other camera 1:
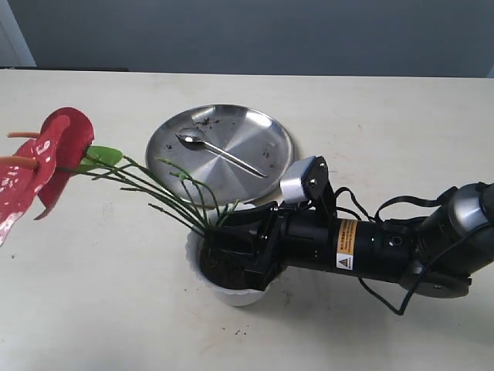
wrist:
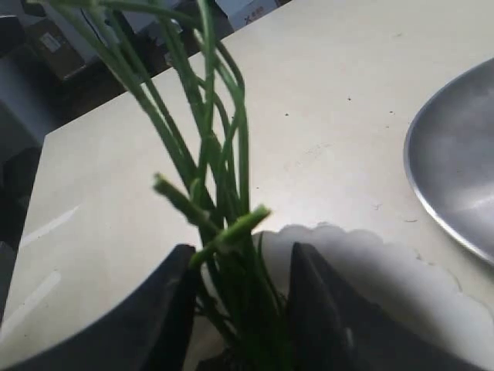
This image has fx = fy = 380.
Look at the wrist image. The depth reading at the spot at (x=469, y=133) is 27.2 cm.
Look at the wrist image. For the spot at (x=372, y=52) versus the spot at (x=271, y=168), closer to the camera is the spot at (x=271, y=168).
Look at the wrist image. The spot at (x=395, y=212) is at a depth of 24.4 cm.
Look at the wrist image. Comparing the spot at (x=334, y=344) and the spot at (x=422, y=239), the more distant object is the spot at (x=422, y=239).
